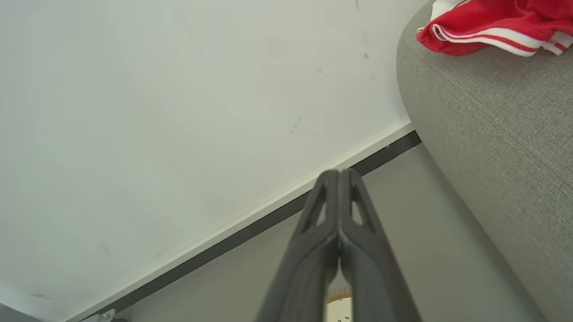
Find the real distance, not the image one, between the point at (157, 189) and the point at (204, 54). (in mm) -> 327 mm
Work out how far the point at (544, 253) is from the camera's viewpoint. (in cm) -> 22.0 cm
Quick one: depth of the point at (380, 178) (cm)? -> 75.8 cm
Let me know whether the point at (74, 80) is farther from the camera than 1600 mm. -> no
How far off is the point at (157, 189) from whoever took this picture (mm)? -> 808 mm
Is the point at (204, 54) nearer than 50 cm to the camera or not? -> no
